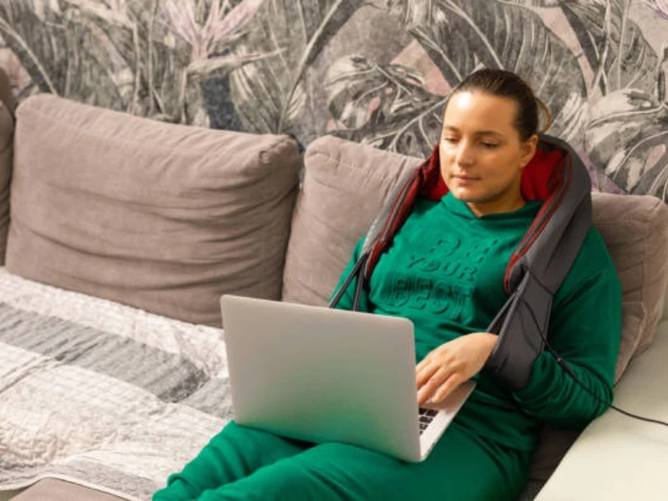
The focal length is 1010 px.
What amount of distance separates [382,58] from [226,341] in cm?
94

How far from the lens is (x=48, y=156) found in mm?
2499

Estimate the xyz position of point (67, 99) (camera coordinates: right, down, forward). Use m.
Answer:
(-0.69, -0.39, 2.62)

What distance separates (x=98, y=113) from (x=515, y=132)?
1.20m

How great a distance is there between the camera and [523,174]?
186 cm

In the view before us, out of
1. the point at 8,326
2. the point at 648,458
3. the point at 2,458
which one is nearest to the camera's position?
the point at 648,458

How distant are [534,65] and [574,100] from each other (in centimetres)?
11

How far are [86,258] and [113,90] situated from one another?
49 centimetres

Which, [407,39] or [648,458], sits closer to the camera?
[648,458]

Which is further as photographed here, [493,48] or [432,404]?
[493,48]

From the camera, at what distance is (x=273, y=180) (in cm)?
225

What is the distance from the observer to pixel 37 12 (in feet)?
8.98

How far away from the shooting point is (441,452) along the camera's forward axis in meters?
1.61

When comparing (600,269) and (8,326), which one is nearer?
(600,269)

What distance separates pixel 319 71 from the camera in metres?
2.35

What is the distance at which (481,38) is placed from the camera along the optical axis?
2.11 m

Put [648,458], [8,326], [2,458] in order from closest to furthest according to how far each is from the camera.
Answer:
[648,458] < [2,458] < [8,326]

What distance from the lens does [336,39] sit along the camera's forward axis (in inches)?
90.4

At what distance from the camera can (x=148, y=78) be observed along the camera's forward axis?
2.62m

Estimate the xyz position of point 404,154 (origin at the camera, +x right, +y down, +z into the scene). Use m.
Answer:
(0.16, -0.22, 2.29)

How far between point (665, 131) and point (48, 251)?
1486 mm

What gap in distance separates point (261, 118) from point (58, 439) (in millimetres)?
945

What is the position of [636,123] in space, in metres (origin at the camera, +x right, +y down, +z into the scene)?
(0.60, -0.25, 2.00)
